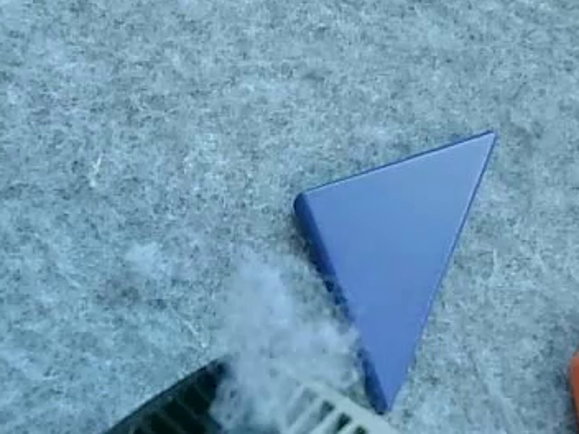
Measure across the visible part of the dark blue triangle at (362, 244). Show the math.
Actual size ≈ 3.1 cm
Endpoints: (296, 219), (444, 275)
Size in pixels = sqrt((444 - 296)^2 + (275 - 219)^2) = 158 px
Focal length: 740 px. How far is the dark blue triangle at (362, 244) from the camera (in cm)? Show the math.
Distance = focal length * actual size / size in pixels = 740 * 3.1 / 158 = 14.5 cm
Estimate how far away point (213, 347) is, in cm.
14.4
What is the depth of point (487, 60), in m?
0.168
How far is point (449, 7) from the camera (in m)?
0.169
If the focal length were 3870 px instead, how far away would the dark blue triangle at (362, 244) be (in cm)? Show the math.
Distance = focal length * actual size / size in pixels = 3870 * 3.1 / 158 = 75.9 cm
